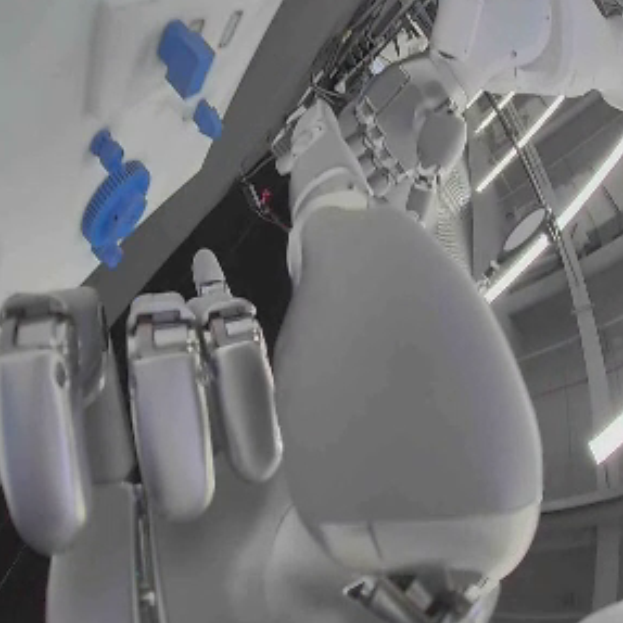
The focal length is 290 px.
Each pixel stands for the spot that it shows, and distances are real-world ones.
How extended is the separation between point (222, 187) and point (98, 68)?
0.512 m

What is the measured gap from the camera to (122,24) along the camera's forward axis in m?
0.074

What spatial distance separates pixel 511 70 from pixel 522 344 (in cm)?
337.2

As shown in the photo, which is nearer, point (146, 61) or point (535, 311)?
point (146, 61)

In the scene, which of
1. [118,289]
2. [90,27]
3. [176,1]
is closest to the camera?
[90,27]

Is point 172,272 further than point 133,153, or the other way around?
point 172,272

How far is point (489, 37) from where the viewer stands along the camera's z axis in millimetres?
164

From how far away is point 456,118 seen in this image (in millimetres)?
218

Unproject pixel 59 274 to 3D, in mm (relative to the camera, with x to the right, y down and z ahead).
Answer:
(-184, -16, 167)

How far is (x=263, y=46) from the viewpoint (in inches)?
9.06

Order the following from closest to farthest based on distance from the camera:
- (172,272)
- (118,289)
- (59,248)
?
(59,248)
(118,289)
(172,272)

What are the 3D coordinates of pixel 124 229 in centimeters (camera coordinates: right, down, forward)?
(-13.7, -4.5, 18.5)

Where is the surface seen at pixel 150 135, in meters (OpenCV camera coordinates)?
(-0.113, -0.096, 0.170)

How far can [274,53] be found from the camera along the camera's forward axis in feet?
0.875

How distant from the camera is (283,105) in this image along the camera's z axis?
0.509 m

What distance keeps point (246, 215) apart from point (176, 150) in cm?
74.0

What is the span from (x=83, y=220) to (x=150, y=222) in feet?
0.506

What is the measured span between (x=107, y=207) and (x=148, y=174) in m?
0.041

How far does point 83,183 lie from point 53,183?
0.028 metres

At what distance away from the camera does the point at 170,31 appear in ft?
0.320

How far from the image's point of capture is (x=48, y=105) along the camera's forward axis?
0.243 feet

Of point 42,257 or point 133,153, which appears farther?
point 133,153

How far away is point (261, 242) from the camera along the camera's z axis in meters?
0.977
